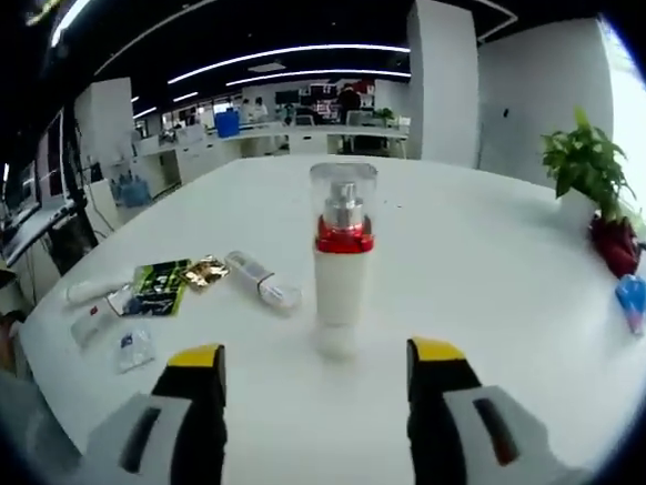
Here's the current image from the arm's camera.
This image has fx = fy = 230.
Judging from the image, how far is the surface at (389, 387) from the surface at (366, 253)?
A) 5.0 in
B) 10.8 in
A
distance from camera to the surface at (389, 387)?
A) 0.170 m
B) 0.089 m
A
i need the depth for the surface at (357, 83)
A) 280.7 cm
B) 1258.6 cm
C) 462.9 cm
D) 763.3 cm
C
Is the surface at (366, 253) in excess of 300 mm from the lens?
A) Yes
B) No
B
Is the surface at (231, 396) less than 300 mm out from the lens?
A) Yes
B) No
A
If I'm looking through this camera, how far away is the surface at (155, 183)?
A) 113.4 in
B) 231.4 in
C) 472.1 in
A
